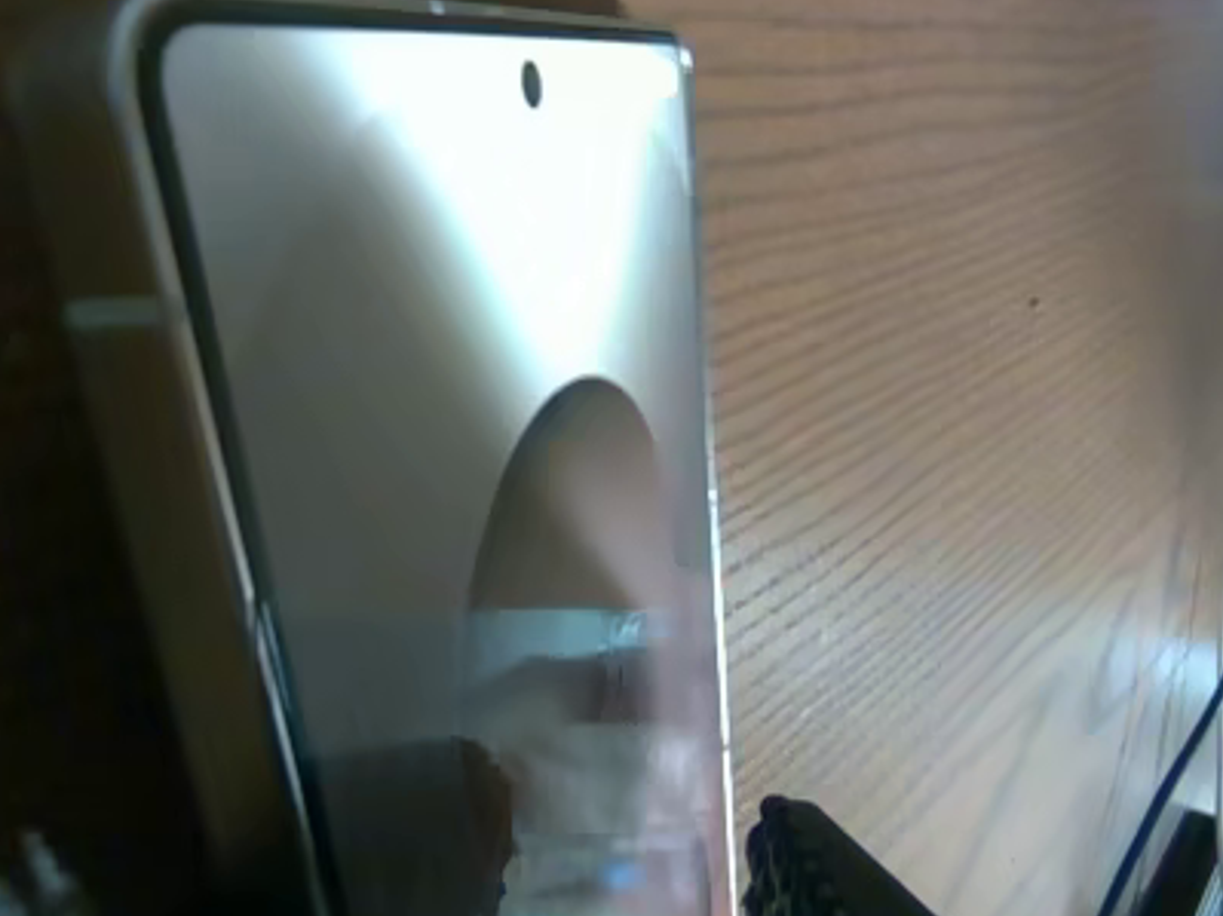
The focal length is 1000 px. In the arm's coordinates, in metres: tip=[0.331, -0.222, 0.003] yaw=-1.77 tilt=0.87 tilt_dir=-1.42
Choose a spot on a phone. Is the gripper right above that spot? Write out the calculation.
Phone: pixel (360, 179)
Where the gripper would land: (534, 851)
Gap right in the image ~ -0.019 m
Gap up in the image ~ 0.060 m
Image right, in the arm's axes = (cos(yaw), sin(yaw)) = (cos(-1.77), sin(-1.77)) = (-0.198, -0.980)
Image up, in the arm's axes = (-sin(yaw), cos(yaw)) = (0.980, -0.198)
Move = gap right * image right + gap up * image up = -0.019 * (-0.198, -0.980) + 0.060 * (0.980, -0.198) = (0.063, 0.007) m
Goal = tip + move = (0.331, -0.222) + (0.063, 0.007) = (0.394, -0.215) m
Distance to move = sqrt(0.063**2 + 0.007**2) = 0.063 m
Lined up (within 0.02 m)? 0.063 >= 0.02, so no
